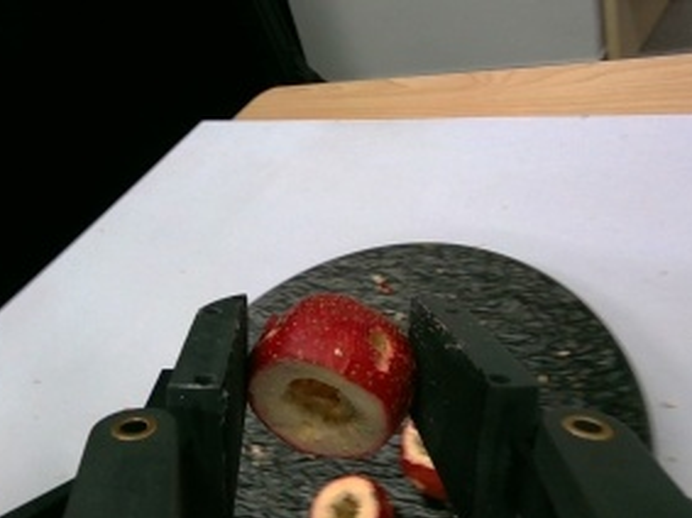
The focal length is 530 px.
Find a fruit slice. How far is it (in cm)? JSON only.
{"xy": [331, 355], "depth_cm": 9.1}
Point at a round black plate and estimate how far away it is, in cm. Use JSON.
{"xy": [551, 331], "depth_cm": 21.0}
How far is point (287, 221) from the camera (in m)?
0.386
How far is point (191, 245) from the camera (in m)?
0.427
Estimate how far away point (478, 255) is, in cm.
25.0
